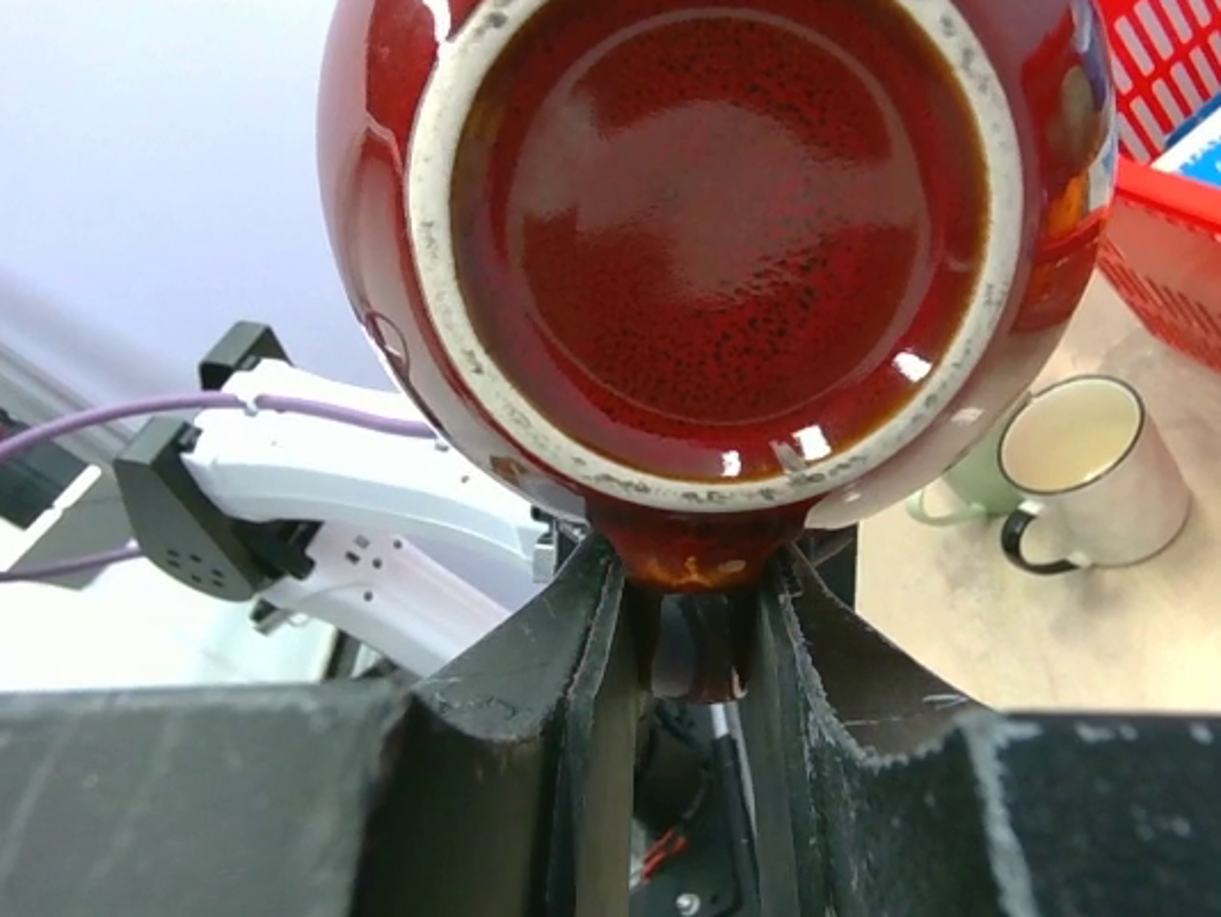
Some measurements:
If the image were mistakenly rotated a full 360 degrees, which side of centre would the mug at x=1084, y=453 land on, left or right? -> Right.
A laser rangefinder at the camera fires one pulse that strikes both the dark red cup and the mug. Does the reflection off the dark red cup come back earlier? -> Yes.
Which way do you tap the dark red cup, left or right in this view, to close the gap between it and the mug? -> Right.
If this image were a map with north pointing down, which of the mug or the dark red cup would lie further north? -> The mug.
